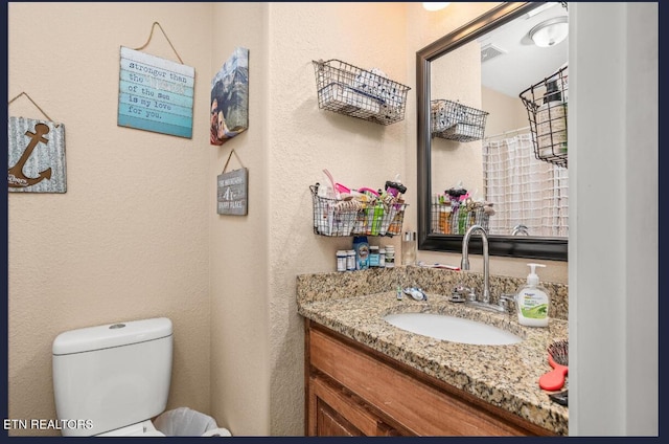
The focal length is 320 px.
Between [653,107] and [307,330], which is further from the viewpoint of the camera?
[307,330]

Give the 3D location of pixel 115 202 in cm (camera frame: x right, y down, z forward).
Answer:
(-97, -9, 142)

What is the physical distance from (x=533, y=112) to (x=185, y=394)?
188 cm

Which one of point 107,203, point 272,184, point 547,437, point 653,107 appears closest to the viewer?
point 653,107

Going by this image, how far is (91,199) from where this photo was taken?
136 centimetres

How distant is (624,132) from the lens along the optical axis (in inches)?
13.0

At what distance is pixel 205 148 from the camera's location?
1.65m

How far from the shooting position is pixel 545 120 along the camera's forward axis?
2.90 ft

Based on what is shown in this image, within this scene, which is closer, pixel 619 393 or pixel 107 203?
pixel 619 393

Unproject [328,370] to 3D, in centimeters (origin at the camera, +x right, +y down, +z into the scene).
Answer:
(-2, 48, 104)

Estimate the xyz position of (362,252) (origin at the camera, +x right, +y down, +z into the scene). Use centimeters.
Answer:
(11, 12, 128)

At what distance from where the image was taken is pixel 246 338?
1280 mm

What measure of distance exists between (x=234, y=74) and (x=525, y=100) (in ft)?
3.40

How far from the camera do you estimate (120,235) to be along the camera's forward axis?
4.68 ft

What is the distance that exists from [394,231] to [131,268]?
118cm

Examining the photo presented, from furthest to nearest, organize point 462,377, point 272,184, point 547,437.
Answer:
point 272,184
point 462,377
point 547,437

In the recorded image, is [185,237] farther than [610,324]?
Yes

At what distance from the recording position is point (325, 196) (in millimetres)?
1172

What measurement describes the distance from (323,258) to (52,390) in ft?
4.01

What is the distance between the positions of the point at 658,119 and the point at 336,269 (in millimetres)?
1019

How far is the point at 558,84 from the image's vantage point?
87cm

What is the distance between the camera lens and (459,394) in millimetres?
656

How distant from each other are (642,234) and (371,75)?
1051 mm
